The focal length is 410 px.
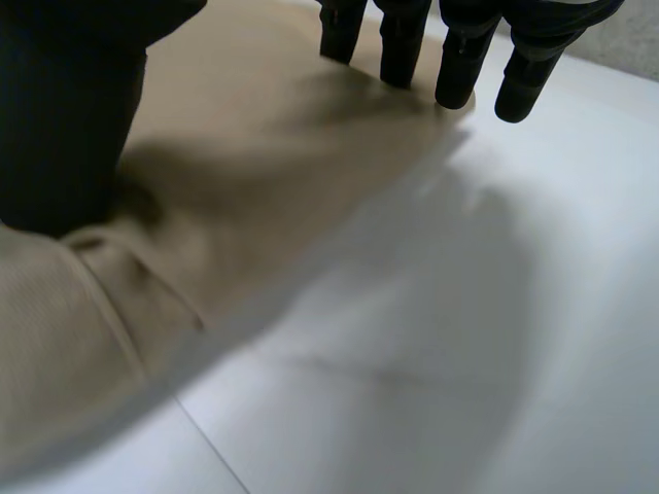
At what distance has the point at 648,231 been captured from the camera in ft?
0.598

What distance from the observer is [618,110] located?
0.321m

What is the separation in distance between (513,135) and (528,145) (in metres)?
0.012

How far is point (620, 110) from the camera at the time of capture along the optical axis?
0.321 metres

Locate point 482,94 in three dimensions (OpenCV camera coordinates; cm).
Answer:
(11.3, -10.8, 29.1)

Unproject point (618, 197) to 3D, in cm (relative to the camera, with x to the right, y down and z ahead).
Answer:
(14.8, -2.4, 20.4)

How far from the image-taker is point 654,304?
0.482 feet

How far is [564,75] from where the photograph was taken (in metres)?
0.385

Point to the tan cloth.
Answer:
(257,153)

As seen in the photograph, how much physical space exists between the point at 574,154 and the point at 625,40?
31.1cm

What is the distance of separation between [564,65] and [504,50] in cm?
6.5

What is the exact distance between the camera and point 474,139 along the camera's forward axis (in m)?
0.229

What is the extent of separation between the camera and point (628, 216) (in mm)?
190

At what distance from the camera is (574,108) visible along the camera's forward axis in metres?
0.305
